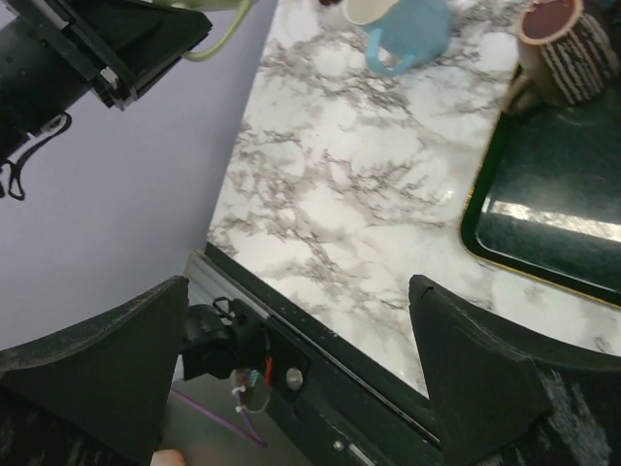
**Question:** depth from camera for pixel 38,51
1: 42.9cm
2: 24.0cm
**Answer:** 2: 24.0cm

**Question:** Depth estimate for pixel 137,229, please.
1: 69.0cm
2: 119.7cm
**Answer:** 1: 69.0cm

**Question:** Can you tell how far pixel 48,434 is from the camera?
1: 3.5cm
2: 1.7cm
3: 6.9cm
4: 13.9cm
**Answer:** 3: 6.9cm

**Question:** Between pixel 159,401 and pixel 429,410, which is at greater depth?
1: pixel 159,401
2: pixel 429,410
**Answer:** 2: pixel 429,410

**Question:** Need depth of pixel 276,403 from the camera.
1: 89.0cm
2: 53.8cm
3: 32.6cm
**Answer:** 2: 53.8cm

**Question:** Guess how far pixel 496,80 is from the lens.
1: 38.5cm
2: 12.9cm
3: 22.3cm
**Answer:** 1: 38.5cm

